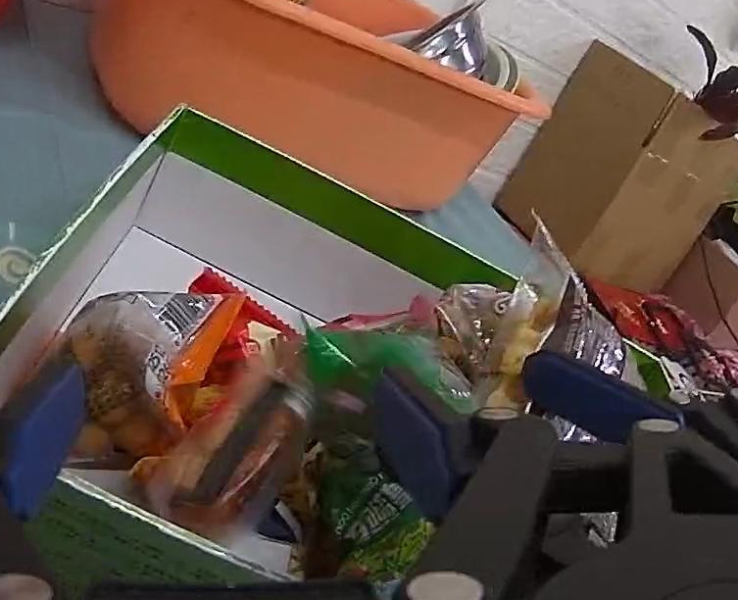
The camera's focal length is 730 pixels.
Quick one: depth of pixel (574,333)? Measure in centimeters.
Answer: 24.1
Pixel (207,570) closer than pixel (114,25)? Yes or no?
Answer: Yes
Is pixel (165,10) more remote from the camera than pixel (647,483)? Yes or no?
Answer: Yes
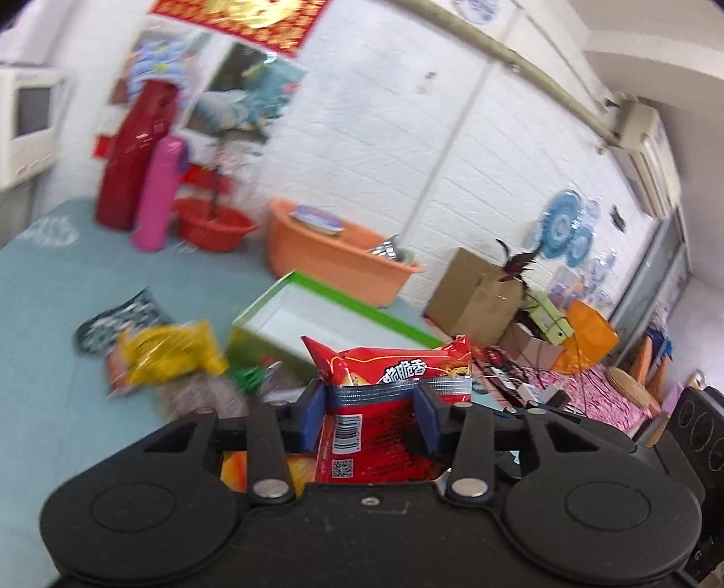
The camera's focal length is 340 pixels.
Quick one: depth of pixel (504,96)? Measure in centimeters.
Answer: 78.7
Pixel (268,130) closer than pixel (588,103)? Yes or no?
Answer: Yes
Is pixel (418,576) more remote from the camera than pixel (584,342)? Yes or no?
Answer: No
